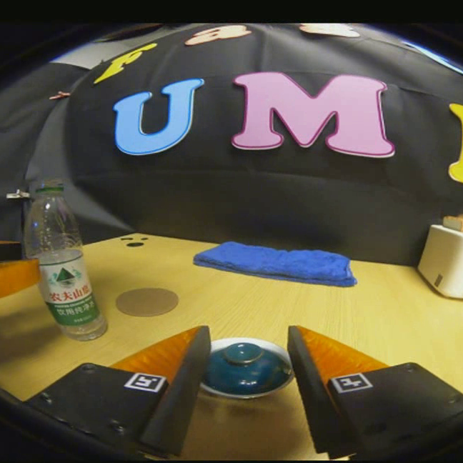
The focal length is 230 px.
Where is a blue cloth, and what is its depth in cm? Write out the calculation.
Location: (308, 266)
Endpoints: (196, 254), (350, 270)
Size in the image = √((350 - 196)² + (270 - 254)²) = 155 px
True size ≈ 36.0 cm
Distance from the camera = focal length × true size / size in the image = 230 × 36.0 / 155 = 53.4 cm
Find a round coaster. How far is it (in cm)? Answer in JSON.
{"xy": [143, 301], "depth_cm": 32.6}
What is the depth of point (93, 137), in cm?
61.8
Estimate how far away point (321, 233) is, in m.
0.59
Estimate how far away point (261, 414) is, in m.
0.14
